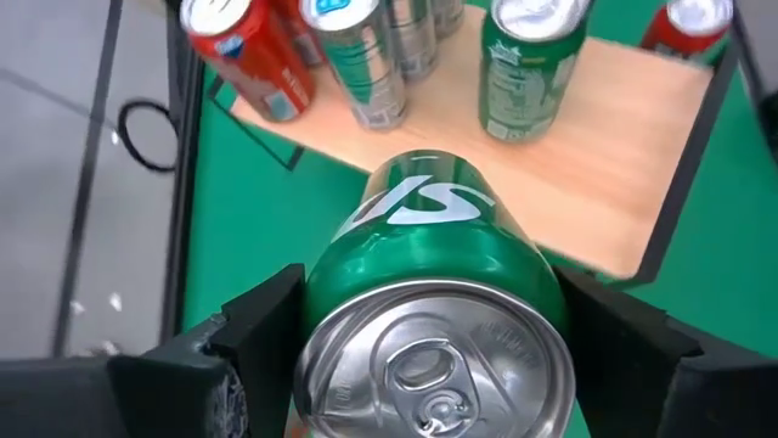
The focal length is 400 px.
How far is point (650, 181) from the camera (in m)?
0.309
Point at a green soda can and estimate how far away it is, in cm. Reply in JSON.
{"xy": [533, 31], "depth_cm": 22.6}
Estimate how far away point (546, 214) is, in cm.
31.8
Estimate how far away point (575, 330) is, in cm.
8.2
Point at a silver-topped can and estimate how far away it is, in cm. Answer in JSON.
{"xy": [347, 22], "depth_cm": 24.2}
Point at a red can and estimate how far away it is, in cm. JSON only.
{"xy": [238, 38], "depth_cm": 28.0}
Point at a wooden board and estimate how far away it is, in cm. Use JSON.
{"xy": [579, 183], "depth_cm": 32.1}
